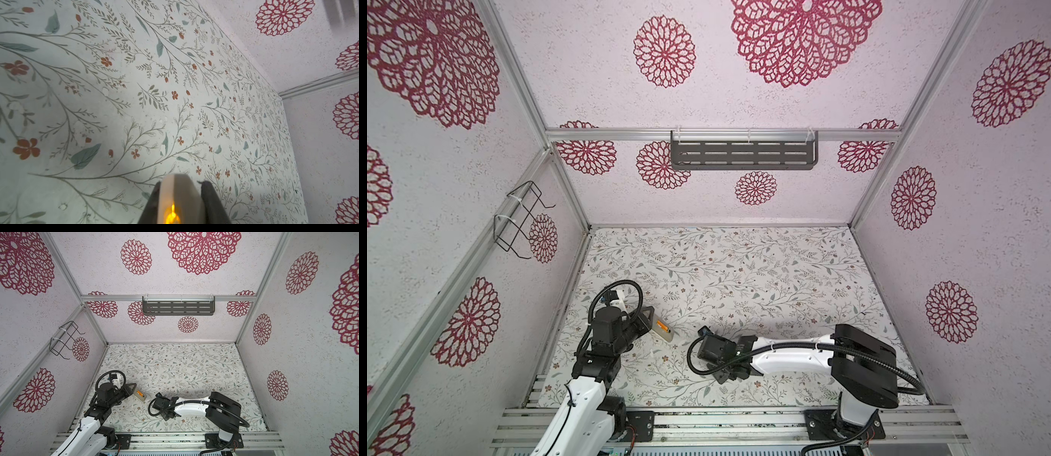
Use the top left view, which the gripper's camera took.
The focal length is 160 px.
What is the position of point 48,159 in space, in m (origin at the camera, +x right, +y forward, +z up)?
(-0.129, 0.164, -0.043)

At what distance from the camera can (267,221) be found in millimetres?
418

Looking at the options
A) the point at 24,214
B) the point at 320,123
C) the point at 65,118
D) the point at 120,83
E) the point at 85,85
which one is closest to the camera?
the point at 24,214

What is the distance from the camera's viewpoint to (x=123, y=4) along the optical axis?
0.881 ft

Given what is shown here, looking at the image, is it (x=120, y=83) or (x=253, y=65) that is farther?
(x=253, y=65)

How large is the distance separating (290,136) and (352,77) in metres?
0.349

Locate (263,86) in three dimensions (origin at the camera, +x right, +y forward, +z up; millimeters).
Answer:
(373, 687, 107)

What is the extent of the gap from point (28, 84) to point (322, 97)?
3.370 feet

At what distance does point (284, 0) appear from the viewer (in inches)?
18.60

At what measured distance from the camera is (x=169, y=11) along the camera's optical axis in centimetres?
35.3

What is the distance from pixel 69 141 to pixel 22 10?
0.147 metres

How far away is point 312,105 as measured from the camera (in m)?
0.768

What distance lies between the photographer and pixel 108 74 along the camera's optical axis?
0.224 metres

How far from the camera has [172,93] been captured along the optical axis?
0.979 feet

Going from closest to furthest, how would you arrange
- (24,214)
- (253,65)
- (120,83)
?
(24,214)
(120,83)
(253,65)

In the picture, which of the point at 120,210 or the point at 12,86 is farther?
the point at 120,210

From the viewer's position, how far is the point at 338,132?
673 mm

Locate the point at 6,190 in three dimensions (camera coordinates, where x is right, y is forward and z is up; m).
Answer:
(-0.145, 0.142, -0.061)

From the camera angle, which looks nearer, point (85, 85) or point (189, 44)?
point (85, 85)

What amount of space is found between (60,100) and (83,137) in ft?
0.148

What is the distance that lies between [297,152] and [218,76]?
0.624m

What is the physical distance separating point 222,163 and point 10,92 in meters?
0.342

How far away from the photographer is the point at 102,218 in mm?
184
